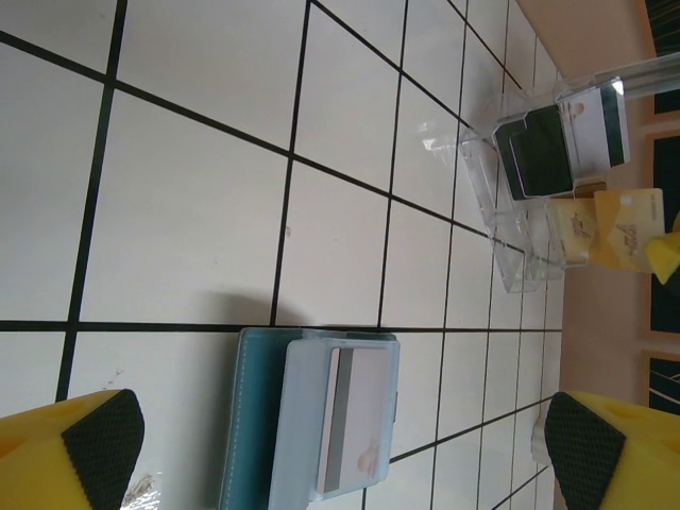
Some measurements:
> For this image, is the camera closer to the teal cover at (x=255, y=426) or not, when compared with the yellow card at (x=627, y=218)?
Yes.
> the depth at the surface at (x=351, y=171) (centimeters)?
28.3 cm.
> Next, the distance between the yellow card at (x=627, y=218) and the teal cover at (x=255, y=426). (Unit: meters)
0.400 m.
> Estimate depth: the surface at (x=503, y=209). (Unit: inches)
18.1 in.
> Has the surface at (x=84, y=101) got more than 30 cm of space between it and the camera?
No.
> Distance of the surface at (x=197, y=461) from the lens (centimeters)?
20.1 cm.
